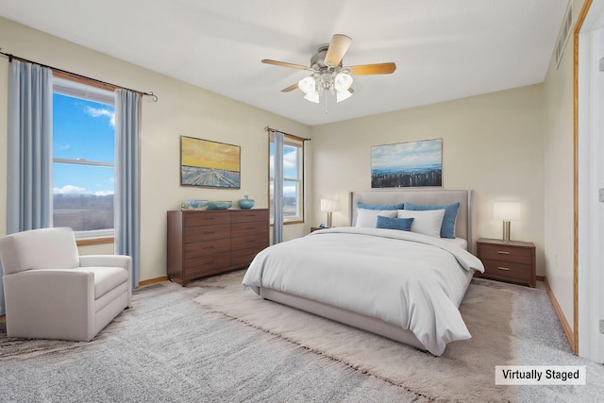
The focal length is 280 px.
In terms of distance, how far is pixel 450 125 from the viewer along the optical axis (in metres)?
4.47

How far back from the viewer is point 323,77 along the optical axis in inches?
113

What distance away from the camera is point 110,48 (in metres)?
3.05

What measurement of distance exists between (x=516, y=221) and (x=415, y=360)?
3168 mm

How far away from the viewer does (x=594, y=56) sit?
188cm

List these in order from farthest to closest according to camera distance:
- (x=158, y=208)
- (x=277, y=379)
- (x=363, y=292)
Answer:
1. (x=158, y=208)
2. (x=363, y=292)
3. (x=277, y=379)

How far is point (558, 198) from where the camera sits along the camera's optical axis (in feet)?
9.09

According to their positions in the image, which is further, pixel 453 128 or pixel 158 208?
pixel 453 128

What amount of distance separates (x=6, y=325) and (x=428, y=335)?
328cm

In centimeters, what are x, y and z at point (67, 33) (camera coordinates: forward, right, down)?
(278, -232, -166)

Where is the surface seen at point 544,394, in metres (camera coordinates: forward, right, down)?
(1.57, 1.35, 1.07)

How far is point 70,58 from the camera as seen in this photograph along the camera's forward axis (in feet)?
9.64

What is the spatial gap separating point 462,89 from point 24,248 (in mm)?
5195

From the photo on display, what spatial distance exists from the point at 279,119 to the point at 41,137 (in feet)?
11.7

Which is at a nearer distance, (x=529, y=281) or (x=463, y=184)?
(x=529, y=281)

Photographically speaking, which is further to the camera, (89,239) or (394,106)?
(394,106)

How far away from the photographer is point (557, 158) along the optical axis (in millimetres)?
2818

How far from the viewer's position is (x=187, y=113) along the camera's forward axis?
397 cm

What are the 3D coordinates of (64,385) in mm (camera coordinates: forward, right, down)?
(1626, -1370, 1062)

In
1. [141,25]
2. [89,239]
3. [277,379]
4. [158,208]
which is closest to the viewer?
[277,379]

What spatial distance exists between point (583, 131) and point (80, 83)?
4.53m

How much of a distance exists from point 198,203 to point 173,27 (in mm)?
2119

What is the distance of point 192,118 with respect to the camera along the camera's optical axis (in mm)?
4027
